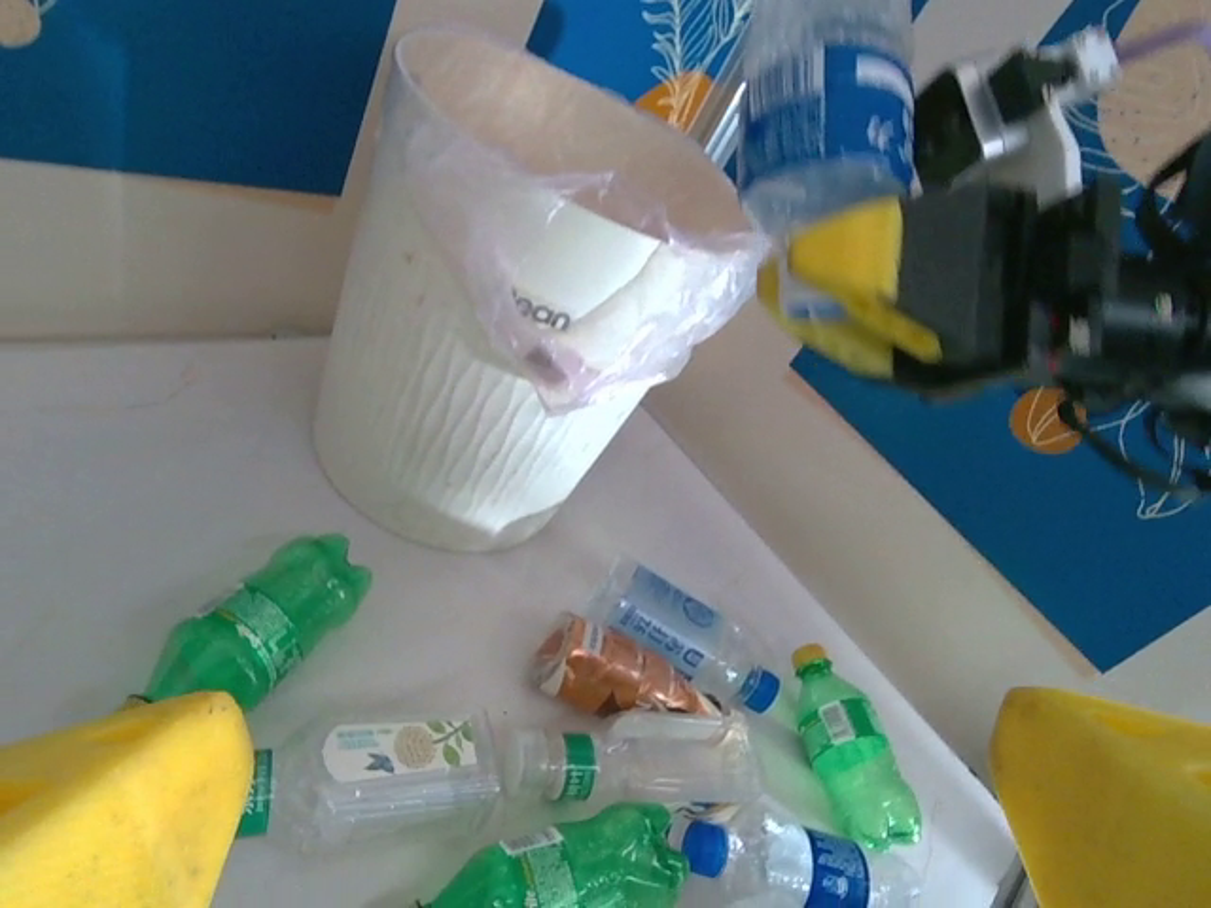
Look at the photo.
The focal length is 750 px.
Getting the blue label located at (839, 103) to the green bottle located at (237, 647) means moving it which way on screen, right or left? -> Left
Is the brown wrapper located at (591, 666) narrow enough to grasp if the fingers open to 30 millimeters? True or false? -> False
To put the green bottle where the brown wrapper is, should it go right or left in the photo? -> Right
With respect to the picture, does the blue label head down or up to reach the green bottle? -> Down
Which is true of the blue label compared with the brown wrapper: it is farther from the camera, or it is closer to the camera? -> Closer
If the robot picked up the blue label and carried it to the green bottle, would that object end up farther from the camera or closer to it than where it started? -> Farther
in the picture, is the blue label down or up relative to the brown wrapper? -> Up
